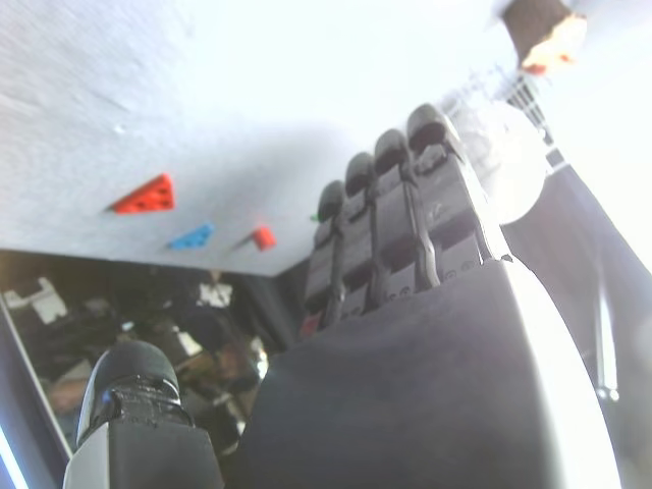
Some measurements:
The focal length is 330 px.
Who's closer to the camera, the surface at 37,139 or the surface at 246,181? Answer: the surface at 37,139
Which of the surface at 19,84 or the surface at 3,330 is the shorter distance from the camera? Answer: the surface at 19,84
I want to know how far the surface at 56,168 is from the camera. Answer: 0.206m
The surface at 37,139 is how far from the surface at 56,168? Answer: 0.031m
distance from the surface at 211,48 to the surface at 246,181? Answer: 0.183m
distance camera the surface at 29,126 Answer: 0.171m
